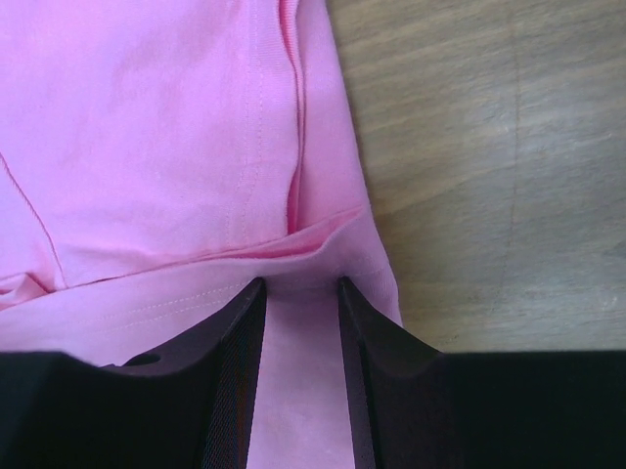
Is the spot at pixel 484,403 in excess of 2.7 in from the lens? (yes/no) No
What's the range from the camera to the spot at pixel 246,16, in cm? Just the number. 13.3
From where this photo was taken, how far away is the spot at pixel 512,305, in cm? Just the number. 14.0
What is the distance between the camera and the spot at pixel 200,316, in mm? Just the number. 164
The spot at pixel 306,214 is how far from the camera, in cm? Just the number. 14.4
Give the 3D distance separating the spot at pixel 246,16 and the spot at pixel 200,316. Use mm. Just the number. 118
